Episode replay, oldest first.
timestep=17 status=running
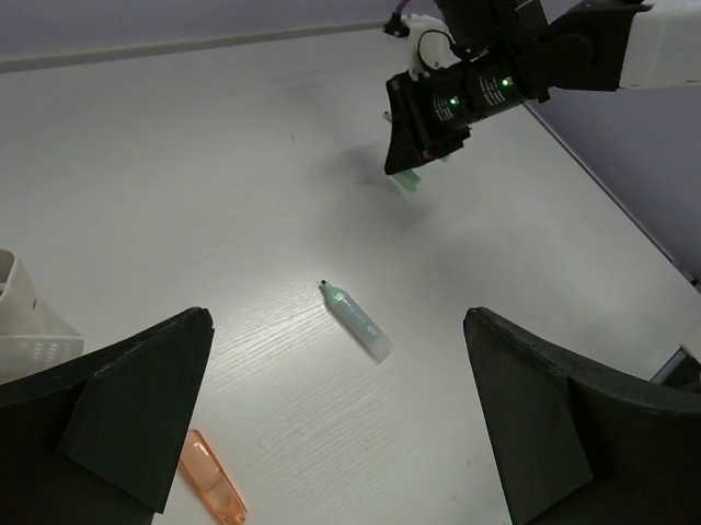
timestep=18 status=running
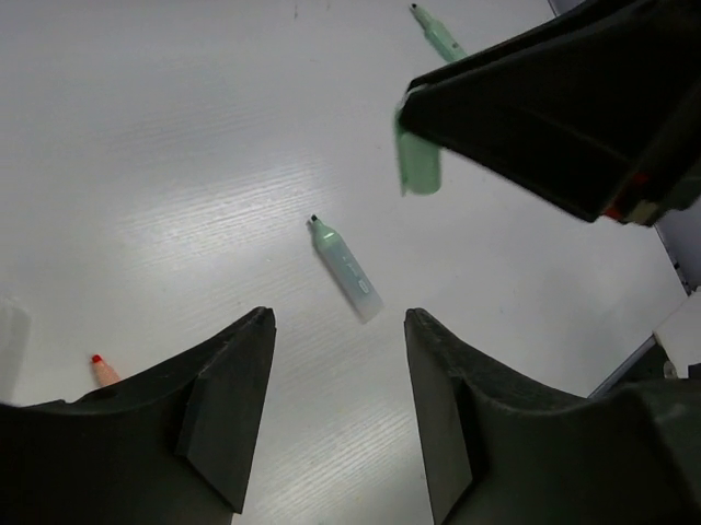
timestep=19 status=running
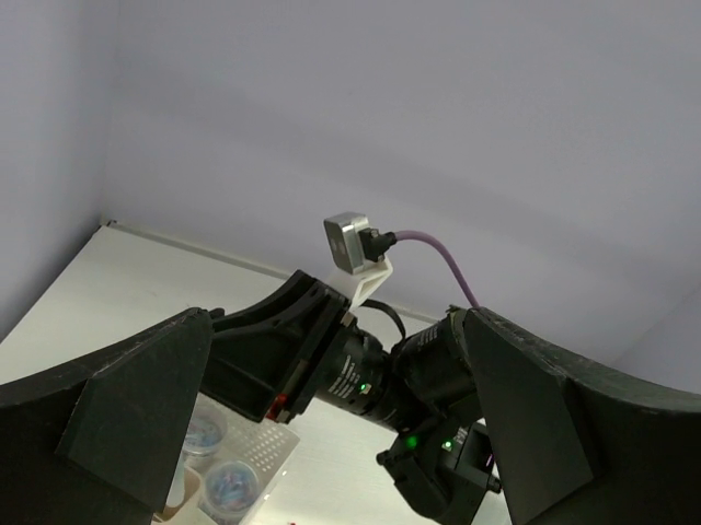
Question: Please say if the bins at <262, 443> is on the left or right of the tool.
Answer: Left.

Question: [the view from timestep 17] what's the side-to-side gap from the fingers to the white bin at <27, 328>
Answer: 20.6 cm left.

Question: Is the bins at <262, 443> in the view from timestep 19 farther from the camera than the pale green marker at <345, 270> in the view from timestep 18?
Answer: Yes.

